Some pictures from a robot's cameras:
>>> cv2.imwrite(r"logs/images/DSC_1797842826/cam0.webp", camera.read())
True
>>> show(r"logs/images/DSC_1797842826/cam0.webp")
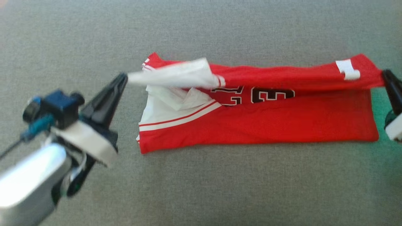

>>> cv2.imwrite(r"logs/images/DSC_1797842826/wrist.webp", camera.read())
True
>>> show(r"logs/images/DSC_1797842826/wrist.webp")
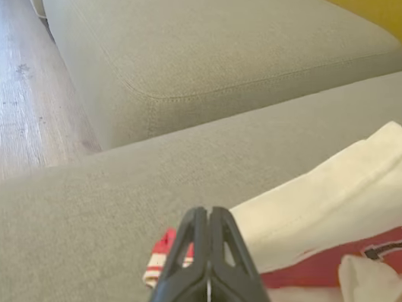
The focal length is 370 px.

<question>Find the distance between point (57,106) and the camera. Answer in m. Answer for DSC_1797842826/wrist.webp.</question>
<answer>1.19 m</answer>
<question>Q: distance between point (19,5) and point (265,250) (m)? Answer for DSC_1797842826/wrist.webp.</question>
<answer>2.32 m</answer>
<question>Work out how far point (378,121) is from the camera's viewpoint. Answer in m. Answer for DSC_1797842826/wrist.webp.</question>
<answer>0.39 m</answer>
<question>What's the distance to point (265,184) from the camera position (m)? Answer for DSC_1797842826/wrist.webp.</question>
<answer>0.30 m</answer>
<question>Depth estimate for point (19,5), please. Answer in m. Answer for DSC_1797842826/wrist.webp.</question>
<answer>2.06 m</answer>
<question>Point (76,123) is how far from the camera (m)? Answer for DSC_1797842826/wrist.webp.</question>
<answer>1.11 m</answer>
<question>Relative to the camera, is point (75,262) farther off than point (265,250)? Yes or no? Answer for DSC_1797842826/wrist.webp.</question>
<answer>Yes</answer>
